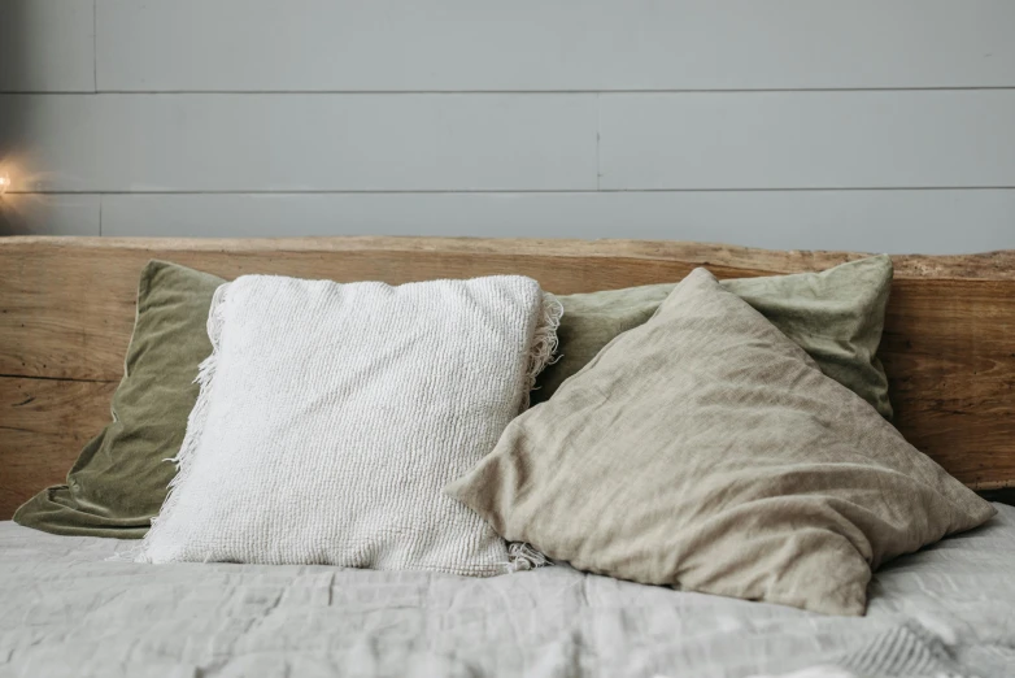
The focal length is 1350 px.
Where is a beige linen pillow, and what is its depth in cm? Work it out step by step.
Location: (718, 468)
Edges: (504, 437), (990, 507)
Apparent span = √((990 - 504)² + (507 - 437)²) = 491 px
Real span ≈ 56.0 cm
Distance = focal length × real span / apparent span = 1350 × 56.0 / 491 = 154.0 cm
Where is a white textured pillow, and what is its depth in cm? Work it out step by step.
Location: (352, 424)
Edges: (138, 556), (558, 314)
Apparent span = √((558 - 138)² + (556 - 314)²) = 485 px
Real span ≈ 59.0 cm
Distance = focal length × real span / apparent span = 1350 × 59.0 / 485 = 164.2 cm
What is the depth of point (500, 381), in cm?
166.9
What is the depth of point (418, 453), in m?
1.61
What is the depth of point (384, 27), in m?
2.13
